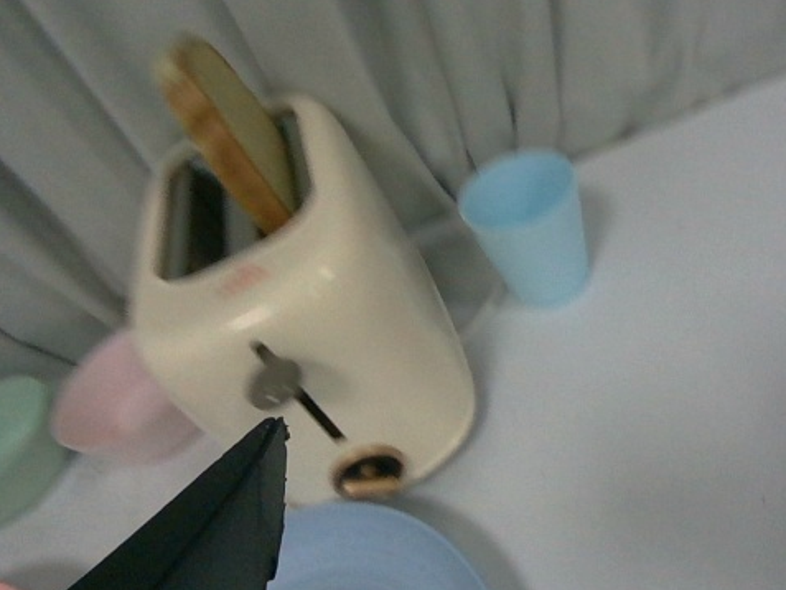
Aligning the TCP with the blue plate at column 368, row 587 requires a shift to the left.
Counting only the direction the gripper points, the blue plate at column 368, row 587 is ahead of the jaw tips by 5.3 inches.
